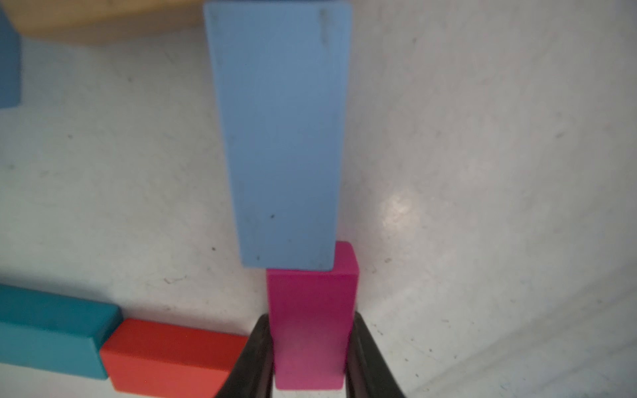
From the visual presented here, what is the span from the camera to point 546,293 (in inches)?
3.34

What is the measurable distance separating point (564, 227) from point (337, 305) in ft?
0.256

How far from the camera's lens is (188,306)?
96 millimetres

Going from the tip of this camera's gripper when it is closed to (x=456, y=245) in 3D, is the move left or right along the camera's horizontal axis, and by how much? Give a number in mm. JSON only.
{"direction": "right", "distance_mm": 49}

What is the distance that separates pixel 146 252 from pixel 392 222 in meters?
0.091

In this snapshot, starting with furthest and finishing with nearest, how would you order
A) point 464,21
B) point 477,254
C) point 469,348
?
point 469,348 → point 477,254 → point 464,21

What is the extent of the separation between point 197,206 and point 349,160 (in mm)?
52

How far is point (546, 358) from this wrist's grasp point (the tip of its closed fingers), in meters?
0.106

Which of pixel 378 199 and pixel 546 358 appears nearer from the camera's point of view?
pixel 378 199

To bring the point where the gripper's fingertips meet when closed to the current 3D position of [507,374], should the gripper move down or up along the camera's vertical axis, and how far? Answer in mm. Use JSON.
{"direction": "down", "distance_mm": 28}

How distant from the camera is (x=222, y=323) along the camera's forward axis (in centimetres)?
10.0

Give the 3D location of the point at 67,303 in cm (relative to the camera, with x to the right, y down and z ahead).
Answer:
(-10.2, 4.1, 9.3)

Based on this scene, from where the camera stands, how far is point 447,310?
0.091 meters

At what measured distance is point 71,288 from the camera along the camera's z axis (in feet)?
0.307

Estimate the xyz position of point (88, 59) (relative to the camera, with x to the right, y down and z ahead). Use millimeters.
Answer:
(-58, -34, 58)

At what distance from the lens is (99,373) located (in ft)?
0.297

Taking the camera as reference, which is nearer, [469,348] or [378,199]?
[378,199]

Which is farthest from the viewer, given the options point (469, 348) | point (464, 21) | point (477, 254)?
point (469, 348)

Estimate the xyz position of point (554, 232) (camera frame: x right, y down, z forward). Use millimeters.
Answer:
(80, 10, 74)

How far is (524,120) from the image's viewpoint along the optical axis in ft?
0.198

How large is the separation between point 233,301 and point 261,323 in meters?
0.017

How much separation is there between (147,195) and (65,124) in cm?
2.7

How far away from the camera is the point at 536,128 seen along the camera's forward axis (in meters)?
0.061

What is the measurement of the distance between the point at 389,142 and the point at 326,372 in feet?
0.257

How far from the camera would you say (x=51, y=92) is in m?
0.061

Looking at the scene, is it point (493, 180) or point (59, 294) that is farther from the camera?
point (59, 294)

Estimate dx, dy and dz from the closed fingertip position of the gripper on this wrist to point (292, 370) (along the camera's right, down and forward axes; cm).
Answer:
(-0.8, 0.7, -1.4)
